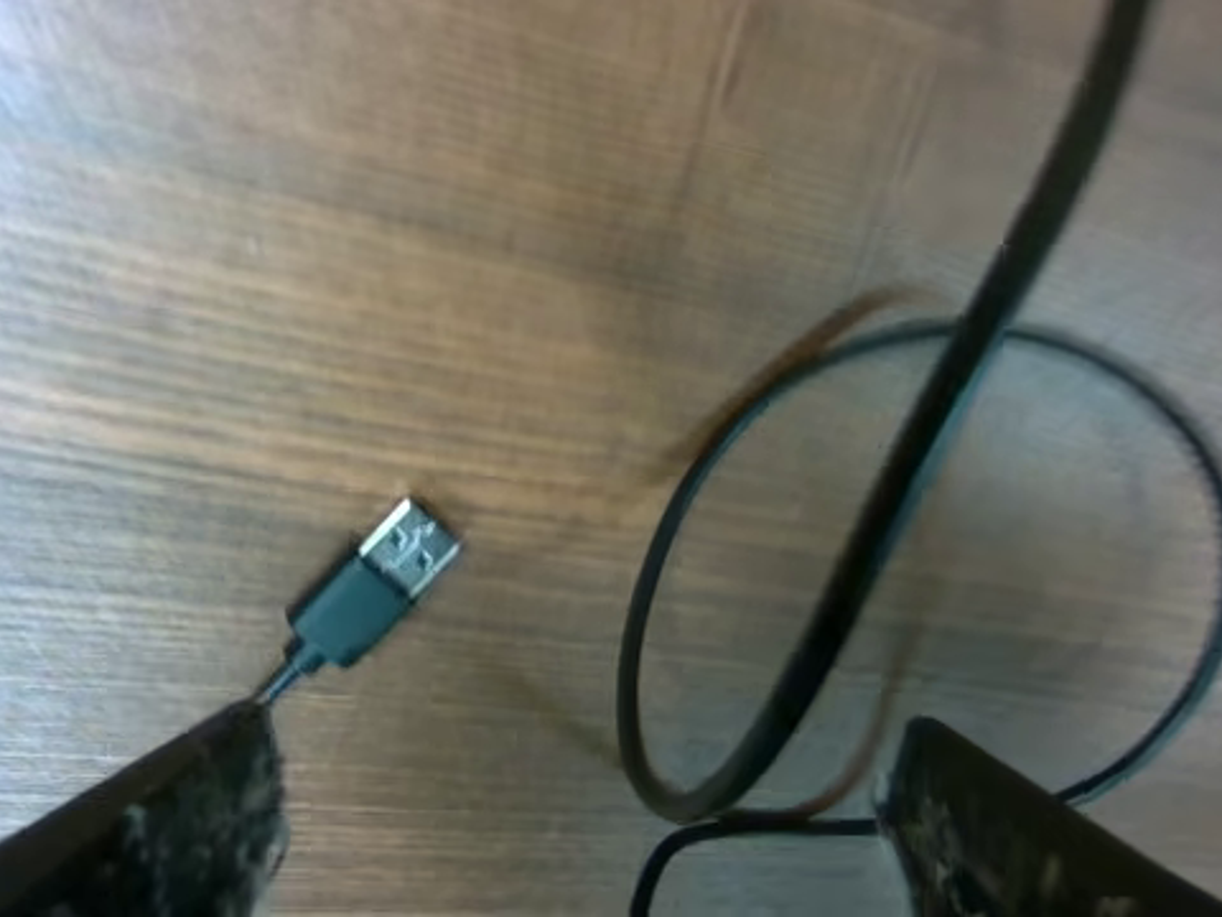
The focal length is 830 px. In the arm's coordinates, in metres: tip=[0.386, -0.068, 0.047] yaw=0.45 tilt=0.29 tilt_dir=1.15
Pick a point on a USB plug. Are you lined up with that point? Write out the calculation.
USB plug: pixel (360, 597)
Going straight down, the gripper lands at: (517, 558)
Offset right in the image: about -0.029 m
Offset up in the image: about -0.004 m
Image right, in the arm's axes = (cos(yaw), sin(yaw)) = (cos(0.45), sin(0.45)) = (0.900, 0.435)
Image up, in the arm's axes = (-sin(yaw), cos(yaw)) = (-0.435, 0.900)
Move = offset right * image right + offset up * image up = -0.029 * (0.900, 0.435) + (-0.004) * (-0.435, 0.900) = (-0.024, -0.016) m
Goal = tip + move = (0.386, -0.068) + (-0.024, -0.016) = (0.362, -0.084) m
Distance to move = sqrt((-0.024)^2 + (-0.016)^2) = 0.029 m
Lined up (within 0.02 m)? 0.029 >= 0.02, so no
